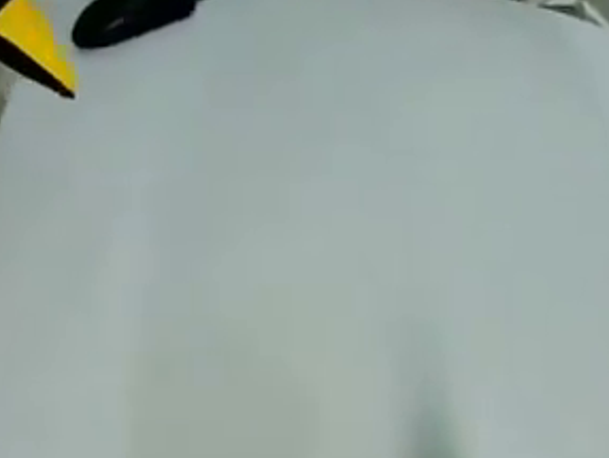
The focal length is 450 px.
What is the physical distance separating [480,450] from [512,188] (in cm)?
17.0

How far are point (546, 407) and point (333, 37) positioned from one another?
30.7 cm

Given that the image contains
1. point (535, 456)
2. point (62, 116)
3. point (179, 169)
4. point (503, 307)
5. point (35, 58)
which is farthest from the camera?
point (62, 116)

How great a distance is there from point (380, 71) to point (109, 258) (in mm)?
234

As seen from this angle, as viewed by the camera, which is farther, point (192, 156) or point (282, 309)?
point (192, 156)

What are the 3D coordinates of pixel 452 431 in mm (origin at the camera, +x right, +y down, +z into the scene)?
(75, 96, 199)

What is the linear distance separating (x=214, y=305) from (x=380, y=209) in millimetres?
109

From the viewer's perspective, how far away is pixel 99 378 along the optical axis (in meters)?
0.201

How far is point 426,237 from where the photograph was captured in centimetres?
25.5

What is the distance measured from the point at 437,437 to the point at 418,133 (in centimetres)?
19.4

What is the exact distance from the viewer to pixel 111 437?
0.611ft

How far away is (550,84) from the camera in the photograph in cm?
35.2

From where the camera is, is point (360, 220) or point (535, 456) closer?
point (535, 456)

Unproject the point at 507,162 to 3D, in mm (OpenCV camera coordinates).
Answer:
(140, -51, 292)

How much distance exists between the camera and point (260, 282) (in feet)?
0.766

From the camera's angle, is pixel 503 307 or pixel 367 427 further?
pixel 503 307

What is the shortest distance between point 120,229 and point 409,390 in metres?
0.182

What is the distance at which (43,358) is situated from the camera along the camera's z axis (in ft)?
0.670

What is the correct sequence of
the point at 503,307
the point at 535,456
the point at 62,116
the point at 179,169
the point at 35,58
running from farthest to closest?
the point at 62,116 → the point at 179,169 → the point at 503,307 → the point at 535,456 → the point at 35,58

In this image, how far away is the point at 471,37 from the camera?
372mm

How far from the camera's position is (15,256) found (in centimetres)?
23.5

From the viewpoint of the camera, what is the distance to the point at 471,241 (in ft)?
0.840

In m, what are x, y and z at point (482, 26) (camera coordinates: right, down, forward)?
(0.171, -0.204, 0.387)
